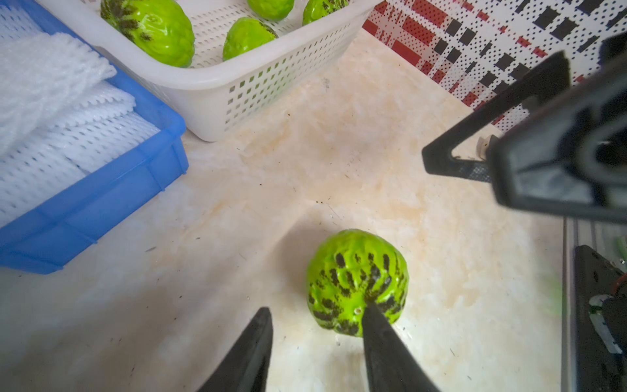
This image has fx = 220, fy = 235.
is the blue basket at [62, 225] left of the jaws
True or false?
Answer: True.
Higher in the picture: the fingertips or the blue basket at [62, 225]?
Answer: In the picture, the blue basket at [62, 225] appears higher than the fingertips.
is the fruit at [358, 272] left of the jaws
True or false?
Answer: False.
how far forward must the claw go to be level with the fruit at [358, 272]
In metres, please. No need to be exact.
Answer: Estimated 0.04 metres.
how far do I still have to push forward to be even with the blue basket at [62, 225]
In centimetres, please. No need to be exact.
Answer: It's 5 centimetres.
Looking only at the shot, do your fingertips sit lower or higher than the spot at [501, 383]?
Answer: In the shot, the fingertips appear higher than the spot at [501, 383].
